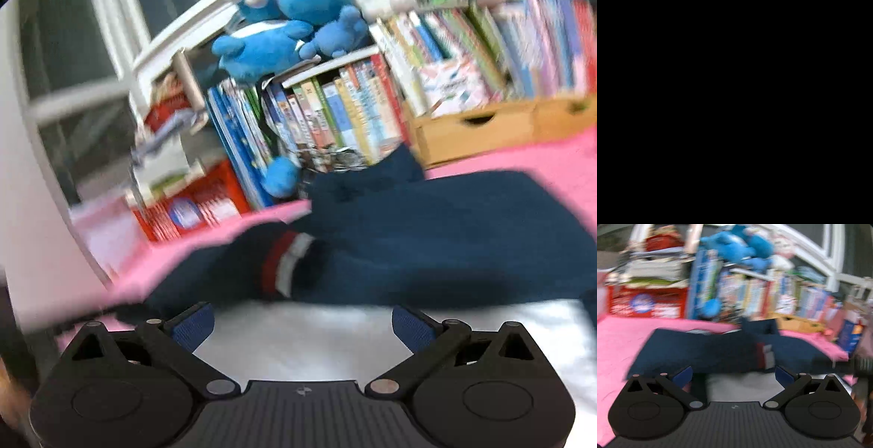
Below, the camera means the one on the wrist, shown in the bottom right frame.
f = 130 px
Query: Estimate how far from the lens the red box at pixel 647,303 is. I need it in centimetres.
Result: 38.7
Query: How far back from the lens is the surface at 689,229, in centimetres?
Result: 34.0
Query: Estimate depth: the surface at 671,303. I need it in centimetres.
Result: 41.8
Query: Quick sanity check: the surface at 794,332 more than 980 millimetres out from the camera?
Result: No.
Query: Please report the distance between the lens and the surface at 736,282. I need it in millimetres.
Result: 506
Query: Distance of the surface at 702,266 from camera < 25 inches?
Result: Yes.
